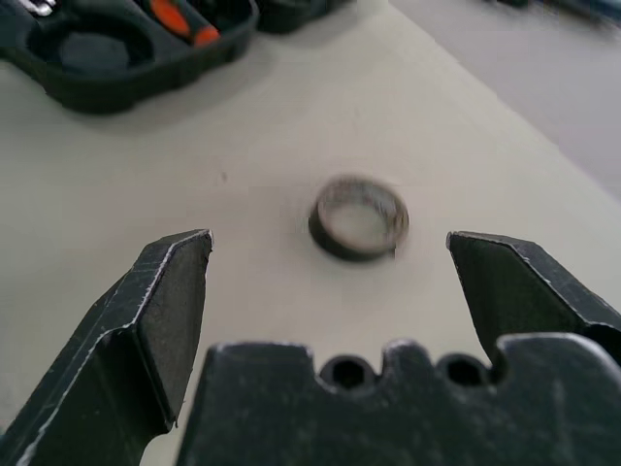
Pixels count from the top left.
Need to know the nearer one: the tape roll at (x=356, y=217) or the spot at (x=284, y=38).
The tape roll at (x=356, y=217).

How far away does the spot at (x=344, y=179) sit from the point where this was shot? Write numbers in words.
Two hundred thirty-six millimetres.

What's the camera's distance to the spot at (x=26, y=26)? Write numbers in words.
Two hundred three millimetres.

